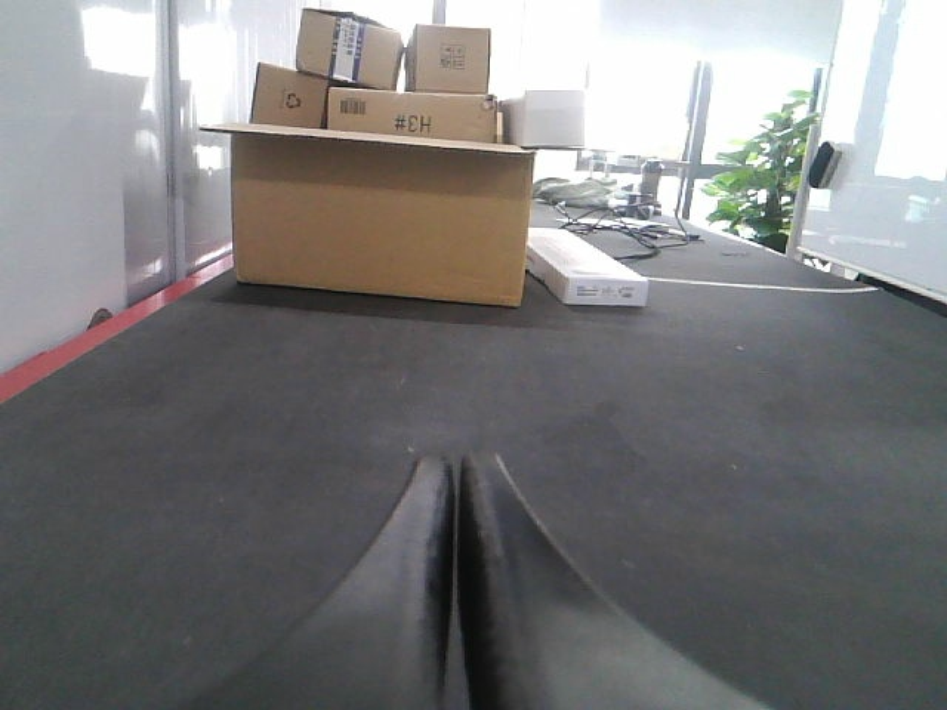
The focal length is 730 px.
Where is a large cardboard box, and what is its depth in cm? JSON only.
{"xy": [366, 213], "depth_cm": 108.7}
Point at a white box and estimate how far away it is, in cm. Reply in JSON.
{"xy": [540, 119], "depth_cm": 98.8}
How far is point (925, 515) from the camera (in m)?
0.561
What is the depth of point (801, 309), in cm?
126.4
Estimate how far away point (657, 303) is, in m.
1.224
